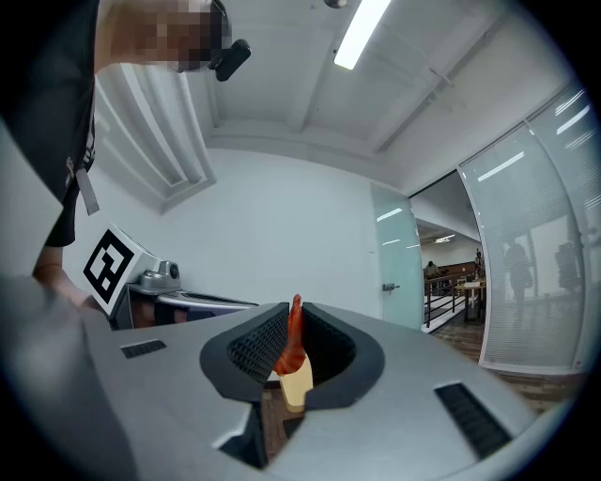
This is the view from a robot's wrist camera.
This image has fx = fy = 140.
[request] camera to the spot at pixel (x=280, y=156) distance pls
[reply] 1.6 meters.
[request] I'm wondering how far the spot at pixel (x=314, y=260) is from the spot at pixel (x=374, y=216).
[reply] 1.0 meters.
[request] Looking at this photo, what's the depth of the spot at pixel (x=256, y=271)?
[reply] 1.2 meters.
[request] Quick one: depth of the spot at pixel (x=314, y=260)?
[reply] 1.4 meters.
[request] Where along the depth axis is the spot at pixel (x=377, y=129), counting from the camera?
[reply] 1.9 meters.
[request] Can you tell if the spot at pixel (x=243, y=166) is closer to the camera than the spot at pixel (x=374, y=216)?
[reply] Yes.
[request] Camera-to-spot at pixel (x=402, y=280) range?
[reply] 1.5 meters.
